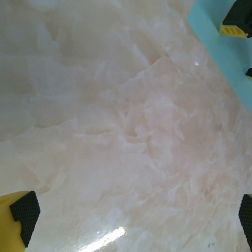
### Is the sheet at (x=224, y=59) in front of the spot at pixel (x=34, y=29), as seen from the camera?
No

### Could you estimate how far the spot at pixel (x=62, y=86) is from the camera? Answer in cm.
Approximately 15.5 centimetres

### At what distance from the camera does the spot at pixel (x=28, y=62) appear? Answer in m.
Approximately 0.142 metres

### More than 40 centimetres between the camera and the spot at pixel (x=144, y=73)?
No

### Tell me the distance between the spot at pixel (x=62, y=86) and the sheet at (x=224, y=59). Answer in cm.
Approximately 25.0 centimetres

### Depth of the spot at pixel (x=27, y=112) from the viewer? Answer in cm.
Approximately 14.0 centimetres

